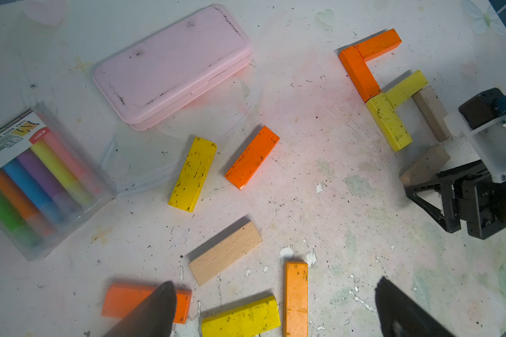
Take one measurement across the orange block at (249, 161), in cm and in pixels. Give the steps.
True span ≈ 8.6 cm
Edge pixels: (232, 183), (273, 132)
Span in pixels = sqrt((273 - 232)^2 + (183 - 132)^2) = 65 px
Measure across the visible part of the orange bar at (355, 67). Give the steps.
True span ≈ 8.8 cm
Edge pixels: (345, 48), (372, 96)
Span in pixels = sqrt((372 - 345)^2 + (96 - 48)^2) = 55 px
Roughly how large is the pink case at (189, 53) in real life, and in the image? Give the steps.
True span ≈ 19.3 cm
Edge pixels: (110, 104), (237, 23)
Span in pixels = sqrt((237 - 110)^2 + (104 - 23)^2) = 151 px
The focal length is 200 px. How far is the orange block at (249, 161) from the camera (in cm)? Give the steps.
Depth = focal length * true span / span in pixels = 200 * 8.6 / 65 = 26.5 cm
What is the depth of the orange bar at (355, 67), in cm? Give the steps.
Depth = focal length * true span / span in pixels = 200 * 8.8 / 55 = 32.0 cm
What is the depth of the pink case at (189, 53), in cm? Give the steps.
Depth = focal length * true span / span in pixels = 200 * 19.3 / 151 = 25.6 cm
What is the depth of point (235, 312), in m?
0.242
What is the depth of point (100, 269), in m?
0.238
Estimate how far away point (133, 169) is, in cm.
26.3
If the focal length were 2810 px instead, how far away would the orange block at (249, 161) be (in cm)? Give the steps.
Depth = focal length * true span / span in pixels = 2810 * 8.6 / 65 = 371.8 cm
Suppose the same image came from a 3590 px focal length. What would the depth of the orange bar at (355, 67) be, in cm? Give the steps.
Depth = focal length * true span / span in pixels = 3590 * 8.8 / 55 = 574.4 cm
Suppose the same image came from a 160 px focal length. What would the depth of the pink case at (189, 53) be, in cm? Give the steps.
Depth = focal length * true span / span in pixels = 160 * 19.3 / 151 = 20.5 cm
